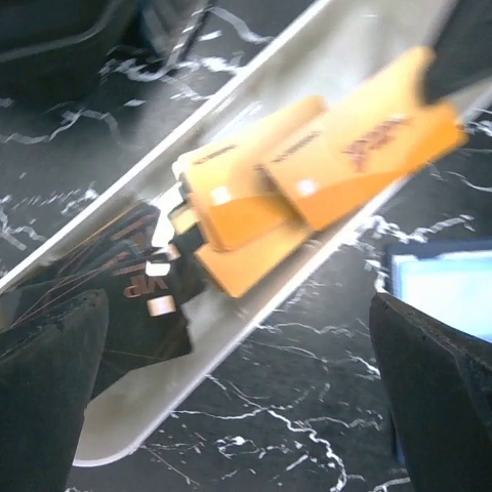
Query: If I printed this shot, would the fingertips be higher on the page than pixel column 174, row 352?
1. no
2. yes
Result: 2.
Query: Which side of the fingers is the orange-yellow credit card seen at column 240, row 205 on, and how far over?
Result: Right by 0.1 cm
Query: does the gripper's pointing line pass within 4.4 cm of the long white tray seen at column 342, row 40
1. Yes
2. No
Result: 2.
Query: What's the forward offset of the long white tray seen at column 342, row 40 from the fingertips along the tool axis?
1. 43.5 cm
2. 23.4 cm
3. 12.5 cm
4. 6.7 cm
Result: 2.
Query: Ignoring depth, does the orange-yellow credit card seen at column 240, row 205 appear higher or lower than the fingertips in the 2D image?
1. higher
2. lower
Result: 1.
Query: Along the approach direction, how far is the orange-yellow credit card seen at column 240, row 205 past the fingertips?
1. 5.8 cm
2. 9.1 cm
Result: 2.
